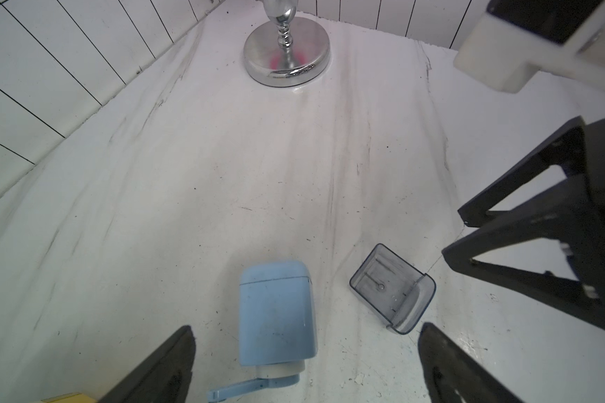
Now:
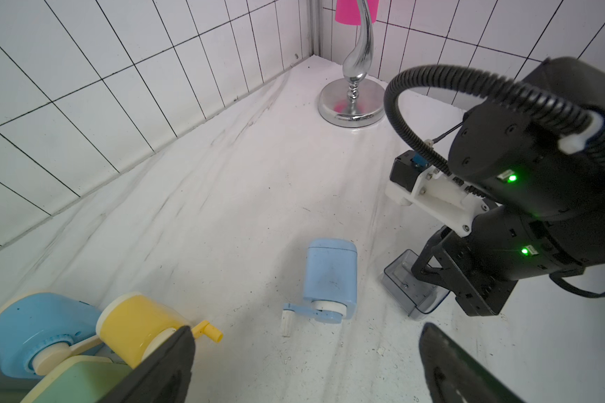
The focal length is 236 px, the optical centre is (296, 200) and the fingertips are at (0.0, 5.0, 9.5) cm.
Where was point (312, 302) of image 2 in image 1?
[254, 368]
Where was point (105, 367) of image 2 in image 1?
out of view
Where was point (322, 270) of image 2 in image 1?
[260, 318]
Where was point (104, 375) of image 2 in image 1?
out of view
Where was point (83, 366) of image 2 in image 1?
out of view
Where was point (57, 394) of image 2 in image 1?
out of view
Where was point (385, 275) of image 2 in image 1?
[353, 281]
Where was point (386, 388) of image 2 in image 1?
out of view
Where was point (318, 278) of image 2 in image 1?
[256, 332]
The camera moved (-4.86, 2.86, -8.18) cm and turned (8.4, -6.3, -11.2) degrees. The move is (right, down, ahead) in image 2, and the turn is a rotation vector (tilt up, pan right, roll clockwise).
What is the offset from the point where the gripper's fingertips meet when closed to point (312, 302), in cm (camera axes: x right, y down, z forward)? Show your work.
In image 1: (254, 368)
Lens distortion: small
Without the rotation = (254, 368) rotated by (-8.4, 6.3, 11.2) degrees = (238, 411)
Shift in y = 411 - 302 = 109 px
Pixels from centre = 411 - 200 = 211 px
Depth = (focal length * move down - pixels from centre * move ahead) / shift = (236 * 2.86 - 211 * (-8.18)) / 109 = (674.96 - (-1725.98)) / 109 = 2400.94 / 109 = 22.0 cm
Right of the camera ~ 1.5 cm
Down from the camera ~ 8.9 cm
From the fingertips = (right, down, depth) - fingertips = (1.5, 8.9, 22.0) - (0.0, 5.0, 9.5) = (1.5, 3.9, 12.5) cm
Between the fingers? no
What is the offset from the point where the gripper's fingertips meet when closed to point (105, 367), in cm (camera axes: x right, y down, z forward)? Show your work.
In image 1: out of view, so can't triangulate
Estimated depth ~ 21.8 cm
Right of the camera ~ -17.8 cm
Down from the camera ~ 14.5 cm
From the fingertips = (right, down, depth) - fingertips = (-17.8, 14.5, 21.8) - (0.0, 5.0, 9.5) = (-17.8, 9.5, 12.3) cm
Between the fingers? no
